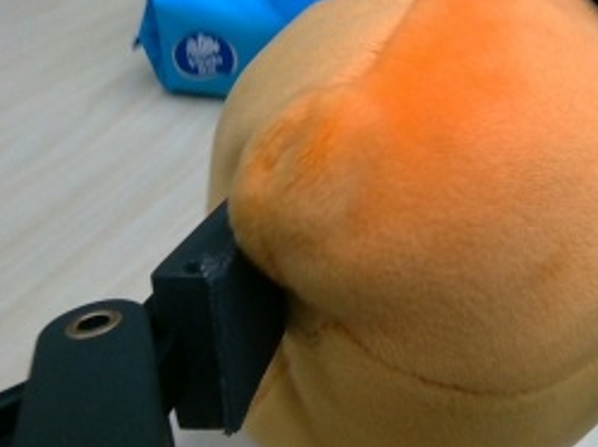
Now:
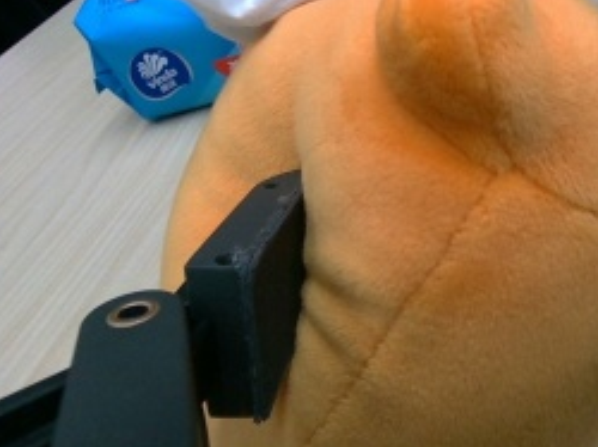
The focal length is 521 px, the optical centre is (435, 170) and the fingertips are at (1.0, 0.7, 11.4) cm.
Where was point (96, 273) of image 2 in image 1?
[95, 225]
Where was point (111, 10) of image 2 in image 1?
out of view
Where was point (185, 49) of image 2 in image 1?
[241, 45]
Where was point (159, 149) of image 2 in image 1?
[174, 122]
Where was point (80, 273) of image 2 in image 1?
[76, 219]
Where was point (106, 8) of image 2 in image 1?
out of view
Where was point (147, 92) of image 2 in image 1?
[183, 67]
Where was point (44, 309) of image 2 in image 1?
[31, 244]
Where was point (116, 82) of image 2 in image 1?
[156, 46]
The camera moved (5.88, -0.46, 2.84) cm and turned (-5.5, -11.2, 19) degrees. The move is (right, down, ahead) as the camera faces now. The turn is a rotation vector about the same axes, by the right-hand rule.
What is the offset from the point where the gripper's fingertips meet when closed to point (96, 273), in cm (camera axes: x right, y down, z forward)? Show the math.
In image 1: (95, 225)
Lens distortion: small
Corrected for the turn = (95, 225) rotated by (5.5, 11.2, -19) degrees = (251, 253)
Parallax in x = 251 - 96 = 155 px
Pixels from centre = 251 - 435 = -184 px
Depth = (focal length * move right - pixels from centre * move ahead) / parallax = (521 * 5.88 - (-184) * 2.84) / 155 = (3063.48 - (-522.56)) / 155 = 3586.04 / 155 = 23.1 cm
Right of the camera ~ -15.2 cm
Down from the camera ~ 4.6 cm
Offset = (right, down, depth) - fingertips = (-15.2, 4.6, 23.1) - (1.0, 0.7, 11.4) = (-16.2, 3.9, 11.7) cm
Would closing now pinch that exact spot? no
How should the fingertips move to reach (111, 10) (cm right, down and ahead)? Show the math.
In image 1: out of view, so can't triangulate
Depth ~ 27.2 cm
Right of the camera ~ -17.1 cm
Down from the camera ~ -8.4 cm
Offset = (right, down, depth) - fingertips = (-17.1, -8.4, 27.2) - (1.0, 0.7, 11.4) = (-18.1, -9.1, 15.8) cm
Would closing now pinch that exact spot? no
